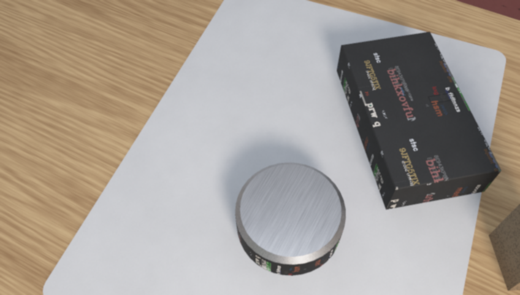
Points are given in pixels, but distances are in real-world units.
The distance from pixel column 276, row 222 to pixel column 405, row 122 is 140 millimetres.
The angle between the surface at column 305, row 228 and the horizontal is 0 deg.
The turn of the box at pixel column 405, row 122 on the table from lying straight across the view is 79 deg.
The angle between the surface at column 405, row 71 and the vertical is 90 deg.
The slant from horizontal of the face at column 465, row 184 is 90 deg.
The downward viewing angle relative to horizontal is 58 deg.
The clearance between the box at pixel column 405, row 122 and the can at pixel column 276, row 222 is 40 millimetres.
